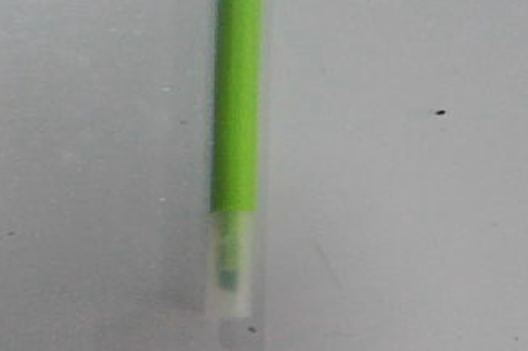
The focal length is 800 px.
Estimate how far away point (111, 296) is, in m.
0.275
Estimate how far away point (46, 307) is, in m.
0.274
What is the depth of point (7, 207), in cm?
28.0
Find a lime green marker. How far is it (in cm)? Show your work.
Position in the image: (239, 36)
Endpoints: (214, 127), (256, 129)
Apparent size = sqrt((256 - 214)**2 + (129 - 127)**2) = 42 px
Real size ~ 1.5 cm
Distance = focal length * real size / apparent size = 800 * 1.5 / 42 = 28.6 cm
